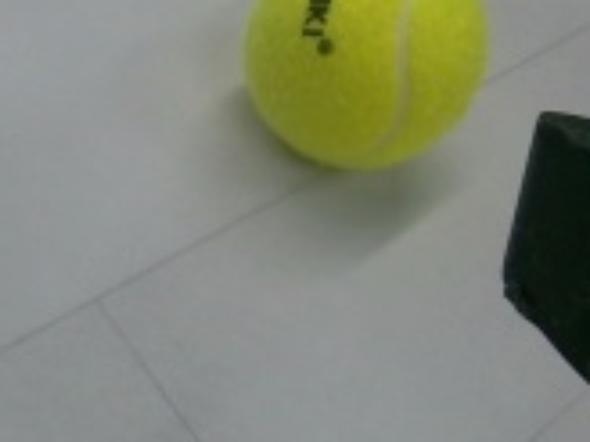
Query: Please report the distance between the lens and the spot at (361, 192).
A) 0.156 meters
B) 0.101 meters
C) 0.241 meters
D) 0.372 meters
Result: C
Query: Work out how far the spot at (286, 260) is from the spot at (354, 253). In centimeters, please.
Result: 2.1 centimeters
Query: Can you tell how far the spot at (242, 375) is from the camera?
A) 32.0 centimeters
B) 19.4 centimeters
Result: B
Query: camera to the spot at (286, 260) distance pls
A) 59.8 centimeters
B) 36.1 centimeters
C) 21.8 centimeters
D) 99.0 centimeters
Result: C
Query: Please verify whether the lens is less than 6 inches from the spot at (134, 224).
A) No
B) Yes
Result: A
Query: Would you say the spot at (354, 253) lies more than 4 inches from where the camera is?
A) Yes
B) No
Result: A
